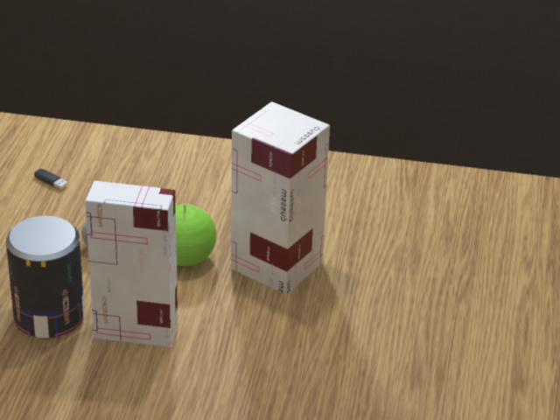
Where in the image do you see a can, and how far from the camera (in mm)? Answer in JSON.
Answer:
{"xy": [45, 276], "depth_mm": 1551}

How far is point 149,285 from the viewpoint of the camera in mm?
1552

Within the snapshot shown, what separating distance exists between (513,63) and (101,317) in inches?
29.29

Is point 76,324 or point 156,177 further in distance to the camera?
point 156,177

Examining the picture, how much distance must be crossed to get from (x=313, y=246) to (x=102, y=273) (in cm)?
25.2

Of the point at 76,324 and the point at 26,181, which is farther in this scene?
the point at 26,181

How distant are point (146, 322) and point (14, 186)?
0.330m

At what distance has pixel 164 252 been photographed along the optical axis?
5.002 ft

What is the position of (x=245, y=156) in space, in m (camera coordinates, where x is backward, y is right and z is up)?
(-1.604, -0.036, 0.056)

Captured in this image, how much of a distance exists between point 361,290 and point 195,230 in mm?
192

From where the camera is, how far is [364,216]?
1.791 metres

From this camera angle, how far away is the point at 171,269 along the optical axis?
5.073 ft

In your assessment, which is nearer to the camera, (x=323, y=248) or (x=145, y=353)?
(x=145, y=353)

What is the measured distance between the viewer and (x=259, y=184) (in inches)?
63.45

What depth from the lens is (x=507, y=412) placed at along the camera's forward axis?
60.28 inches

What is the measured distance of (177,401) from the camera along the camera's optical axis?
60.35 inches

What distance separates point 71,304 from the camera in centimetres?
158.8

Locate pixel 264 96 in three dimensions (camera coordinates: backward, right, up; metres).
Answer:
(-2.152, -0.021, 0.158)
